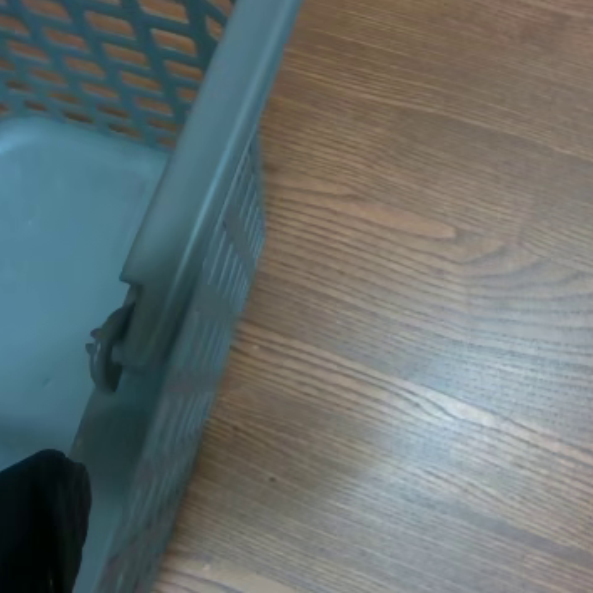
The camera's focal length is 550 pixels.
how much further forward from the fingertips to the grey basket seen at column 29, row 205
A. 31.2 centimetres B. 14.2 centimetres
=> A
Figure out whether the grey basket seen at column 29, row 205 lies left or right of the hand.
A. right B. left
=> B
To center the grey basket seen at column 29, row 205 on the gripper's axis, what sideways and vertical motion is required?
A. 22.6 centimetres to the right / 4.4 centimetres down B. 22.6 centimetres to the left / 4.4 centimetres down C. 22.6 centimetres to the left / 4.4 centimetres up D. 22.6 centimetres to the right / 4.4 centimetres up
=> B
